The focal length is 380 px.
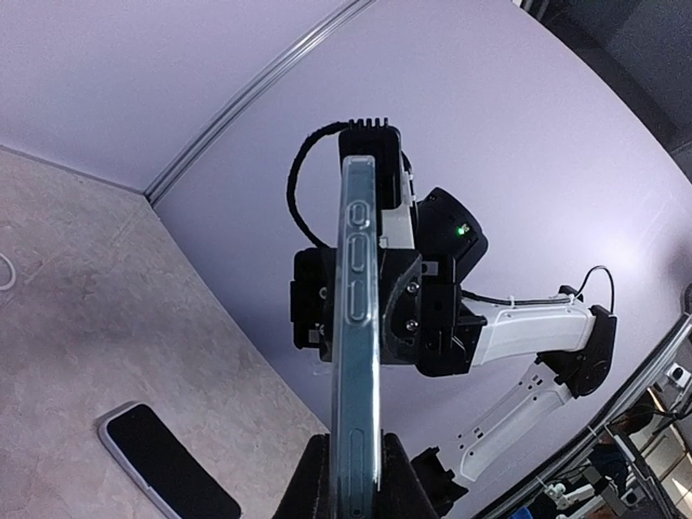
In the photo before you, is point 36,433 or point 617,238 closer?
point 36,433

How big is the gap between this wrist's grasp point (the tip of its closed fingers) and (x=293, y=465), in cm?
44.5

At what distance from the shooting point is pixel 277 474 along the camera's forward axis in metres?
0.425

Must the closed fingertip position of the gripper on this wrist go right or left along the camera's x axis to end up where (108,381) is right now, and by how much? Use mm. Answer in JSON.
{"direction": "left", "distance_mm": 238}

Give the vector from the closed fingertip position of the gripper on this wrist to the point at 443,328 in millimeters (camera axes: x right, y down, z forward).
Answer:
(56, -10, 127)

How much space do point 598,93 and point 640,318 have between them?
0.487m

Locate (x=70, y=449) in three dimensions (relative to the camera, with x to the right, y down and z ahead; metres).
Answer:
(-0.219, 0.150, 0.221)

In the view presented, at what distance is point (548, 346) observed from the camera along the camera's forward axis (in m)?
0.385

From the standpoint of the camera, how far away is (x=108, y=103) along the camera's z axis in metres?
0.514

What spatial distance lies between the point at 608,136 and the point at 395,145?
2.331 ft

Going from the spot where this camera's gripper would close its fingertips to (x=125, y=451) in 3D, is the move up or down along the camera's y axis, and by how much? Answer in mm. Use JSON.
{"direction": "down", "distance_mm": 111}

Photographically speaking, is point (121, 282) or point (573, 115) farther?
point (573, 115)

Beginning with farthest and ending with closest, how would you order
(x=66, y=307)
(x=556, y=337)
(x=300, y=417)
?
(x=300, y=417), (x=556, y=337), (x=66, y=307)

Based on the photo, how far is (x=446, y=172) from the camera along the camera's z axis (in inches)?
27.79

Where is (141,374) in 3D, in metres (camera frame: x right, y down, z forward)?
(-0.227, 0.126, 0.366)

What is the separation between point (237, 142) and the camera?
789 mm

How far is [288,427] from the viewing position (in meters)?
0.538

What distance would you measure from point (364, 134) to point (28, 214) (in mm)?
433

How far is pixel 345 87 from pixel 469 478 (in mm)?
749

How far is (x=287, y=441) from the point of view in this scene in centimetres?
50.4

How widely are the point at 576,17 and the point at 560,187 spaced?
231.6cm

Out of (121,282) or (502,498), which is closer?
(121,282)

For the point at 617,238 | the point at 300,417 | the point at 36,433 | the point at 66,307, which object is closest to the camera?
the point at 36,433

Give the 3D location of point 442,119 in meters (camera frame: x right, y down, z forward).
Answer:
(0.191, -0.281, 0.713)

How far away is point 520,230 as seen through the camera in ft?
2.213

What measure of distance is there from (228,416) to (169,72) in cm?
56.8

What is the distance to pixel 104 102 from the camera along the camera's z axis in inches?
19.82
